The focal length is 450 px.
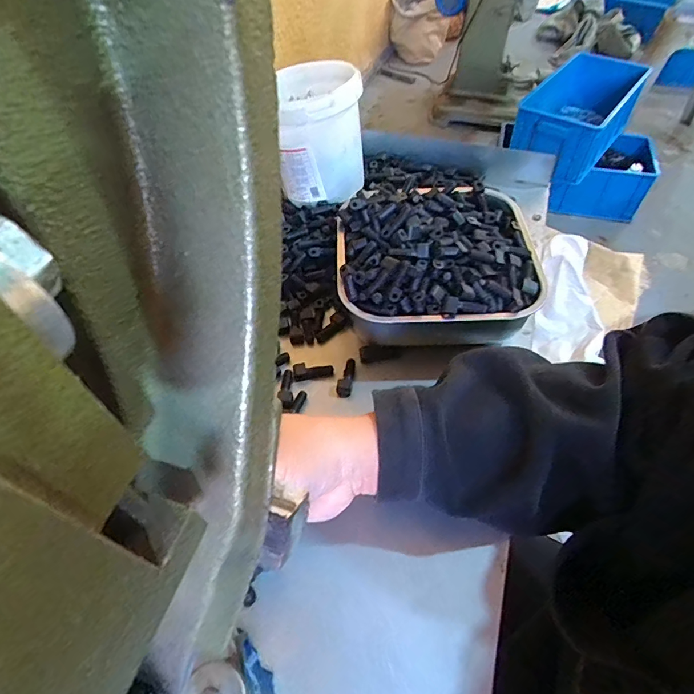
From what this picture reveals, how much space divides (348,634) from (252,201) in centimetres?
29.0

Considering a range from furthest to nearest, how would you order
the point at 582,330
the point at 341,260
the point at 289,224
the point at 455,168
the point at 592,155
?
the point at 592,155
the point at 582,330
the point at 455,168
the point at 289,224
the point at 341,260

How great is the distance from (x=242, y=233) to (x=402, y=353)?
0.33 m

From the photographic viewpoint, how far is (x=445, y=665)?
0.910 feet

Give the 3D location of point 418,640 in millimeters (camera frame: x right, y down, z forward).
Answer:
(45, 186, 285)

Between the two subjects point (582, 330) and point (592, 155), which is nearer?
point (582, 330)

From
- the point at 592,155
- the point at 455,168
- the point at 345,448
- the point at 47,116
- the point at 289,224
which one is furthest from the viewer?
the point at 592,155

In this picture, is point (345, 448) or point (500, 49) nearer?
point (345, 448)

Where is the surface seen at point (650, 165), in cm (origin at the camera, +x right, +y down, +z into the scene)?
(116.3, -69.5, 172.4)

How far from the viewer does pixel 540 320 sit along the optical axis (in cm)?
143.0

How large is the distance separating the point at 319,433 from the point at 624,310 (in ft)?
4.61

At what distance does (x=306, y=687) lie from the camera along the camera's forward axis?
0.27m

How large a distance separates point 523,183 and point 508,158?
0.04 m

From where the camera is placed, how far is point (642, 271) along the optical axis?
1.51 metres

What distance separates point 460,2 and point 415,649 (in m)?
2.60

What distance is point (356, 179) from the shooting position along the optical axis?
1.781ft

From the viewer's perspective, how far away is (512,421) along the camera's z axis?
0.956 ft

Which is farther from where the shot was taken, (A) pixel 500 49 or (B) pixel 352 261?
(A) pixel 500 49

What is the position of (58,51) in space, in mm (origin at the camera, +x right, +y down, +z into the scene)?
(-49, -50, 76)

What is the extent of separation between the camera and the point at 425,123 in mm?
2389

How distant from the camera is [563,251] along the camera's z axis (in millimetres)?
1463

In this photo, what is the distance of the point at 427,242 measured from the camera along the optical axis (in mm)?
392

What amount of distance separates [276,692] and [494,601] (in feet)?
0.49
